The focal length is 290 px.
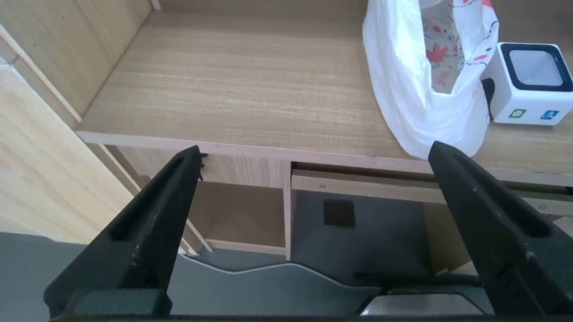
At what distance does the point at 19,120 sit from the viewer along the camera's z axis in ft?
1.367

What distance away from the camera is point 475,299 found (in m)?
0.944

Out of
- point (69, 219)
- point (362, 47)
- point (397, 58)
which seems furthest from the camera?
point (69, 219)

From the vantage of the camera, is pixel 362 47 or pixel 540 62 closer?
pixel 540 62

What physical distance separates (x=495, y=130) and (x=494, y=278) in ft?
1.480

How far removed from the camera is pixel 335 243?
1.046 meters

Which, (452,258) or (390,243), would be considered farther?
(390,243)

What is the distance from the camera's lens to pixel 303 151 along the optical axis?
410mm

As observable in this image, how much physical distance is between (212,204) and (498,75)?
2.697ft

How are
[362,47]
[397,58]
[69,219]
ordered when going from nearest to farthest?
[397,58] → [362,47] → [69,219]

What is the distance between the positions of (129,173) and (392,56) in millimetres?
501

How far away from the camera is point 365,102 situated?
45.7 centimetres

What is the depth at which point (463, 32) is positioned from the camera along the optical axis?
0.410m

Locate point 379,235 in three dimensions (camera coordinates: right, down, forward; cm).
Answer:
(35.4, 26.4, 106.3)

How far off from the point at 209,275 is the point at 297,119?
76.5 cm

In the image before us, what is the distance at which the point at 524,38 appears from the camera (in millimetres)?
579

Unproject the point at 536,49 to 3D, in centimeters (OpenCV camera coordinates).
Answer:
(38.1, -17.2, 42.5)

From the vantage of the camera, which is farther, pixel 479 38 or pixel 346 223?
pixel 346 223

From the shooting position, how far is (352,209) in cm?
112.1

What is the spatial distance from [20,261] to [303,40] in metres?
1.248

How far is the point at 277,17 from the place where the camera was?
58.2cm

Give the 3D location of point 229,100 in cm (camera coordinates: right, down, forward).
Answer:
(-8.4, -10.0, 45.5)

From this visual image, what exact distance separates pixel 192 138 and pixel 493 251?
0.388 m
